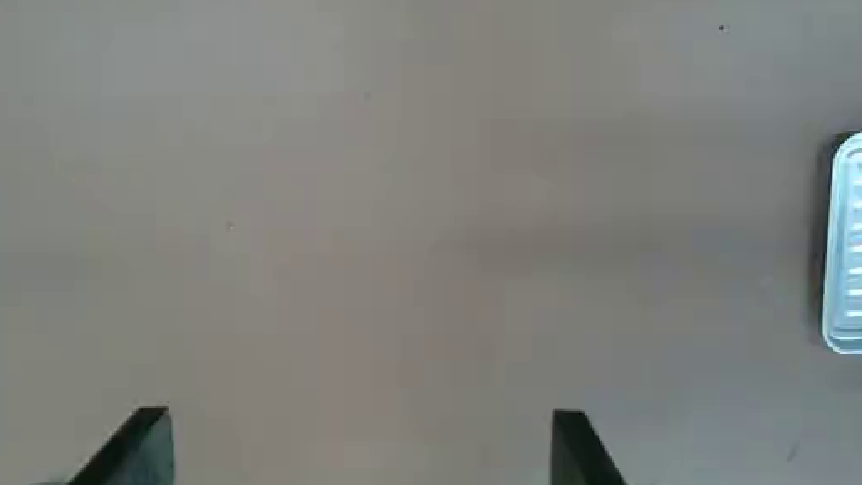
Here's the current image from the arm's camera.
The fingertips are 16.5 in off the table.
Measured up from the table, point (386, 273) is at 0.0 in.
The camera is 22.2 in above the table.
